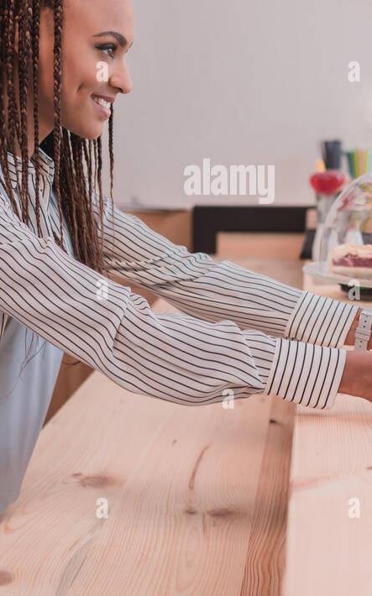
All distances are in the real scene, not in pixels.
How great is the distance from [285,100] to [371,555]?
3274mm

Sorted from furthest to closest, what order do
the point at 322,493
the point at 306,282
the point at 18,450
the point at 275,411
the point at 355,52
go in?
the point at 355,52 → the point at 306,282 → the point at 275,411 → the point at 18,450 → the point at 322,493

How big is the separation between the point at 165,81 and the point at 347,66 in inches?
28.4

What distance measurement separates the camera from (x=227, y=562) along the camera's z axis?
1180 millimetres

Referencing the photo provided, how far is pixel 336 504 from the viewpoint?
910 millimetres

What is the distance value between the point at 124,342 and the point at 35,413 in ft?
0.78

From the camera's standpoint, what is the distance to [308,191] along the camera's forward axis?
12.9ft

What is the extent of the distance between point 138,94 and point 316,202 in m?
1.03

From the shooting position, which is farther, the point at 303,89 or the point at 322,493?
the point at 303,89

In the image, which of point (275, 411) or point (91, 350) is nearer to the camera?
point (91, 350)

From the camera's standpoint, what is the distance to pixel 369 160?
11.4 ft

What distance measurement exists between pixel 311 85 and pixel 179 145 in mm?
574

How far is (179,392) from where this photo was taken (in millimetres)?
1103

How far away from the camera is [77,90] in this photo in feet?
3.89

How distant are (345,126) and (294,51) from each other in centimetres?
36

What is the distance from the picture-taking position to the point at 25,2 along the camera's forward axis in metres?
1.12

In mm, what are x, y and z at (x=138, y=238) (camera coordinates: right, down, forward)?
(-71, -88, 1494)

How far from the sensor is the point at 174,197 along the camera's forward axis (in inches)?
158

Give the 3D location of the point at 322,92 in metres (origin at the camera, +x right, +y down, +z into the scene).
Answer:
(0.53, -0.81, 3.88)

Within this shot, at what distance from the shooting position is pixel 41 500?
136 cm

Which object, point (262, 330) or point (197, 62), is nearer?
point (262, 330)

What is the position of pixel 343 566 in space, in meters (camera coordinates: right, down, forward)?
(0.12, 0.20, 0.78)

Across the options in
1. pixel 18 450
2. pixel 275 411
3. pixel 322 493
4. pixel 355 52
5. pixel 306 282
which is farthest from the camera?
pixel 355 52
